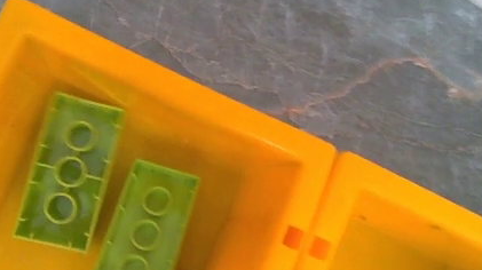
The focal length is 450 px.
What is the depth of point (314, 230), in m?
0.150
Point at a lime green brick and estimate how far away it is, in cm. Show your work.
Position in the image: (80, 132)
Edge pixels: (51, 244), (88, 101)
Size in the image = sqrt((88 - 51)^2 + (244 - 101)^2) = 148 px
True size ≈ 6.2 cm
Distance = focal length * true size / size in the image = 450 * 6.2 / 148 = 18.9 cm
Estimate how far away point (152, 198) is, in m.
0.198
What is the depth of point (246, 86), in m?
0.233
